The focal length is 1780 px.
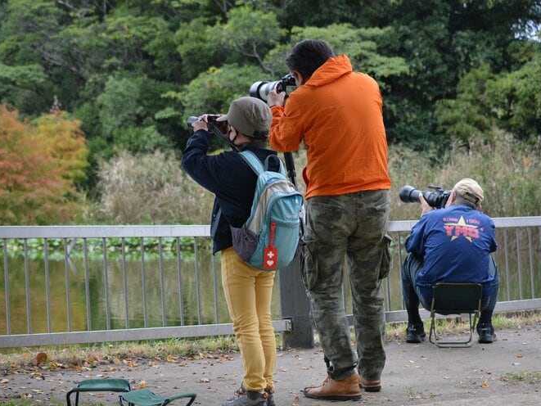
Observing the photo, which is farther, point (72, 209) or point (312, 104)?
point (72, 209)

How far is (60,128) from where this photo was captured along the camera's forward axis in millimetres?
61295

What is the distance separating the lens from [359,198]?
9349mm

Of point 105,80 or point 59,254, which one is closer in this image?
point 59,254

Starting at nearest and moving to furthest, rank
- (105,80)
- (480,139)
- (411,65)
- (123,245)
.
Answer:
1. (123,245)
2. (480,139)
3. (411,65)
4. (105,80)

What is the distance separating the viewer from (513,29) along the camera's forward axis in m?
63.0

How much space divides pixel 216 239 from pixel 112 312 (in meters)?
13.8

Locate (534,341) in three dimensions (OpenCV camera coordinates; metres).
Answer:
(2.06, 1.08, 13.90)

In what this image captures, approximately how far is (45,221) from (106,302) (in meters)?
38.5

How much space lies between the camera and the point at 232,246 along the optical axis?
29.3 ft

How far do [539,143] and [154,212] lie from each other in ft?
34.3

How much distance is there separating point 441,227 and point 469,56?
48.5 metres

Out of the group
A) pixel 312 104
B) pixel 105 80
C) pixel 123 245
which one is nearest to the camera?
pixel 312 104

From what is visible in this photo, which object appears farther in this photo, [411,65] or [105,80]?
[105,80]

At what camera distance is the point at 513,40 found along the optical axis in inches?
2426

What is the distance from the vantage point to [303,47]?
9.39m

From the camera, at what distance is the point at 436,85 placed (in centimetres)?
6297

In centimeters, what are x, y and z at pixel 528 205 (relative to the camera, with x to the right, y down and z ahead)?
(480, 5, 3323)

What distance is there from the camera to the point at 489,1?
6055 centimetres

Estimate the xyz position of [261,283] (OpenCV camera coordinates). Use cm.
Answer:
(-5, 41, 915)

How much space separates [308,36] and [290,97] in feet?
170

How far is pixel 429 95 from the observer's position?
6285cm

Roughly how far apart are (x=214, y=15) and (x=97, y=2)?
8569 mm
